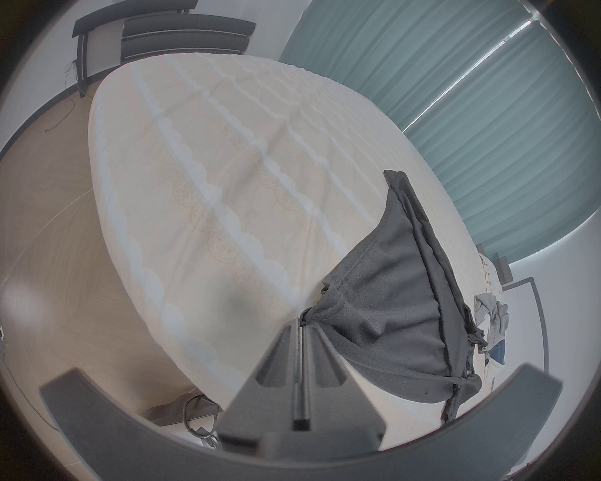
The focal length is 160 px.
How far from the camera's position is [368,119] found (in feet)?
1.60

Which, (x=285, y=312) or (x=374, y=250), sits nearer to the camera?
(x=285, y=312)

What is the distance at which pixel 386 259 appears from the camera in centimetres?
17.8

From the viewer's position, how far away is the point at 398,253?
0.20m

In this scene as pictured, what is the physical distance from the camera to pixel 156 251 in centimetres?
9.0

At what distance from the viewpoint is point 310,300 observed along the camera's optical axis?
0.414 feet

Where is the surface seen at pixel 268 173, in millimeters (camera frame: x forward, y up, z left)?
(157, 67, 31)

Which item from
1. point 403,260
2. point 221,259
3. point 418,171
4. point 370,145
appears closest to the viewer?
point 221,259

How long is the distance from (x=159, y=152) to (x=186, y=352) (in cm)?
16.6

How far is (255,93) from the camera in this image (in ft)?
0.68

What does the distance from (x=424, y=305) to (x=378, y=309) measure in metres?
0.12

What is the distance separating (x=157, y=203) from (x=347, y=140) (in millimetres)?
321

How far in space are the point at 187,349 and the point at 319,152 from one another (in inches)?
10.23

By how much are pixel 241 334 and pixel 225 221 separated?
84 mm

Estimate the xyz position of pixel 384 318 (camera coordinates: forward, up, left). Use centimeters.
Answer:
(14.2, -7.8, -8.5)

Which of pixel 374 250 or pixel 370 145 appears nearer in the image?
pixel 374 250

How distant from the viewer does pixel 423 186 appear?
46.3 centimetres

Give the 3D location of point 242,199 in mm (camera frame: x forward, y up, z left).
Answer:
(133, 35, 49)

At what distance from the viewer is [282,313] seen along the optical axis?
0.371 ft

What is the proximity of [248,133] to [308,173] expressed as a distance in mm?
86

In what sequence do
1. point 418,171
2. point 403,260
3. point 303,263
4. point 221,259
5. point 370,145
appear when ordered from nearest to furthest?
point 221,259, point 303,263, point 403,260, point 370,145, point 418,171

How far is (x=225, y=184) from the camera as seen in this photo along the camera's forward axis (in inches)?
5.08
